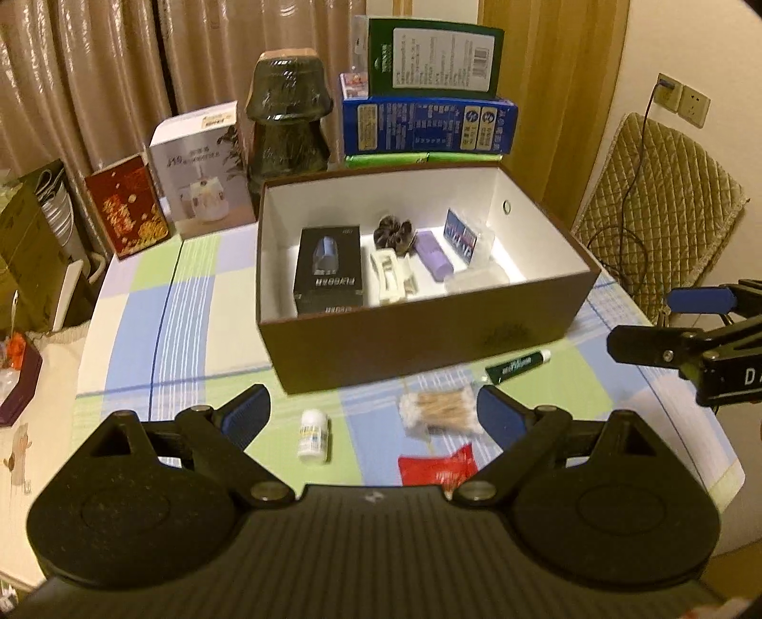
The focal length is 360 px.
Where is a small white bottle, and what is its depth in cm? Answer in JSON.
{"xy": [315, 436], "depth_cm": 30.1}
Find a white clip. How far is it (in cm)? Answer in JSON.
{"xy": [388, 279], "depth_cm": 45.0}
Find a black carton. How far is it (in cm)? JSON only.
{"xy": [329, 274], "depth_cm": 41.1}
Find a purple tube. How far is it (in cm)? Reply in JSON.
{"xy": [435, 255], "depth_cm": 46.5}
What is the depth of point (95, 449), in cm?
6.2
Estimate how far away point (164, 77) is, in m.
1.014
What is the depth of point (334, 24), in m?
1.080
